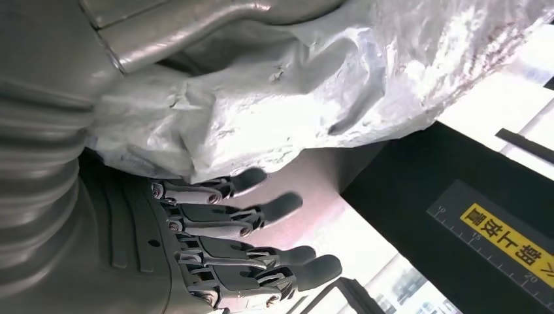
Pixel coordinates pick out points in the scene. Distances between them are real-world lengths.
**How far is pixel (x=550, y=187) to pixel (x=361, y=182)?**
0.173 meters

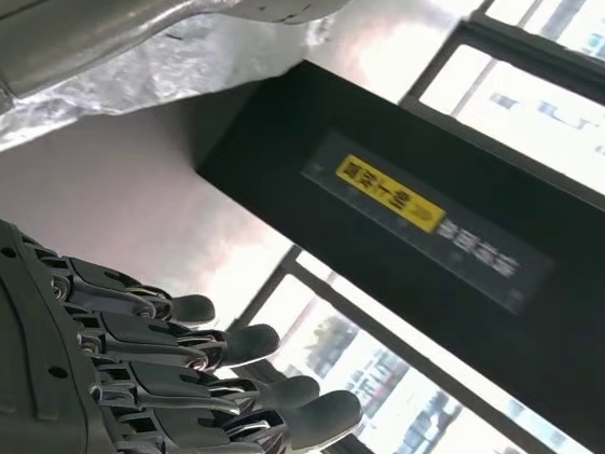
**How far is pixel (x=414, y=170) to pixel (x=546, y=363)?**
0.168 meters

